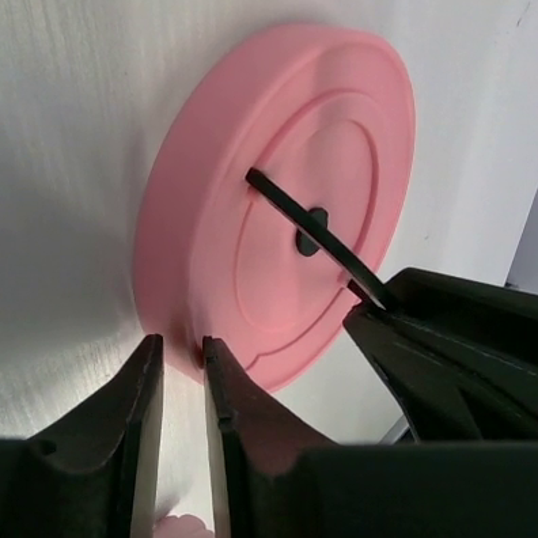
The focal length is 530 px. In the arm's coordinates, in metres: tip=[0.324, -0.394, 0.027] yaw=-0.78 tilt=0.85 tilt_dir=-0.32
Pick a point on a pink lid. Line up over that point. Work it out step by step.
Pink lid: pixel (309, 103)
Where the gripper would land: (183, 349)
Error right in the picture ≈ 0.043 m
Error up in the picture ≈ 0.062 m
Picture right, in the arm's axes = (cos(yaw), sin(yaw)) = (cos(-0.78), sin(-0.78)) = (0.711, -0.703)
Picture up, in the arm's axes = (-sin(yaw), cos(yaw)) = (0.703, 0.711)
Move = error right × picture right + error up × picture up = 0.043 × (0.711, -0.703) + 0.062 × (0.703, 0.711) = (0.074, 0.014) m
Target = tip + move = (0.324, -0.394) + (0.074, 0.014) = (0.398, -0.380) m
Distance to move = √(0.074² + 0.014²) = 0.075 m
Already lined up (within 0.02 m)? 0.075 ≥ 0.02, so no
